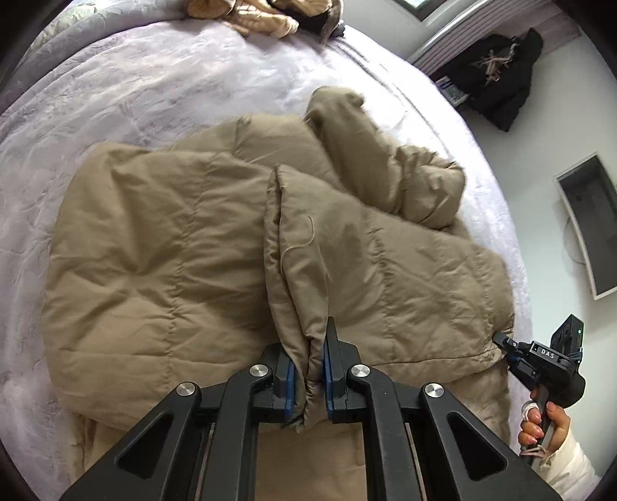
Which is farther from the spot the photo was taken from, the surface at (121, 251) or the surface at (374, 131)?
The surface at (374, 131).

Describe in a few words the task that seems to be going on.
Folding or handling a puffy jacket

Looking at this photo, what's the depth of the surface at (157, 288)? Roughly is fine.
106 mm.

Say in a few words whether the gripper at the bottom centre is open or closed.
Mostly closed, pinching fabric

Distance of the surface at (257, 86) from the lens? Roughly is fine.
242 mm.

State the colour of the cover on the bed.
The cover on the bed is a pale greyish lavender.

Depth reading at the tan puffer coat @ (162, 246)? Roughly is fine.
107 mm.

